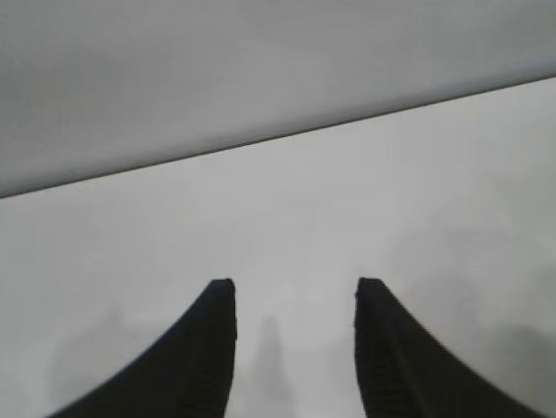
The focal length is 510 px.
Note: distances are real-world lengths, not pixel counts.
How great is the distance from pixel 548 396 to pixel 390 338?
0.875 ft

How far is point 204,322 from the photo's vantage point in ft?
0.32

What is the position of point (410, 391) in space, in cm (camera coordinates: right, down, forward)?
(2.0, 2.7, 7.6)

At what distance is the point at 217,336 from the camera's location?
0.10m

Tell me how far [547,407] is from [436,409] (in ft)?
0.91

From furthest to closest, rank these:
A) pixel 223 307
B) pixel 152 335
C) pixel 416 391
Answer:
pixel 152 335, pixel 223 307, pixel 416 391

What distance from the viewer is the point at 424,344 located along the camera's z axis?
9.1 centimetres

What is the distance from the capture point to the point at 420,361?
8.5 centimetres

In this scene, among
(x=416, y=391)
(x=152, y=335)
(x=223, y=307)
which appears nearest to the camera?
(x=416, y=391)

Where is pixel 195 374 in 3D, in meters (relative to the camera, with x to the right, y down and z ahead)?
(-0.013, 0.026, 0.082)

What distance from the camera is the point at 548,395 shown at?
0.988ft

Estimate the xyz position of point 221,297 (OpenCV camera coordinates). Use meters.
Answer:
(-0.012, 0.019, 0.110)

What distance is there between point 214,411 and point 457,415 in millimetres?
47

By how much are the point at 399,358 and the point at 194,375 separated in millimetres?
34

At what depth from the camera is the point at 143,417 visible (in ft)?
0.22

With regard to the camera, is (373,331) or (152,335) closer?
(373,331)

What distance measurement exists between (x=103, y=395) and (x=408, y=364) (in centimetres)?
4.7

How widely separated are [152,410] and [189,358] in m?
0.02

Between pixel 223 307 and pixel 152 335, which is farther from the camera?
pixel 152 335

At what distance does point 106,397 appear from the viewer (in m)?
0.07

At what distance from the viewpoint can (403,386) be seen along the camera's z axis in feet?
0.26

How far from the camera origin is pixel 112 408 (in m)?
0.07
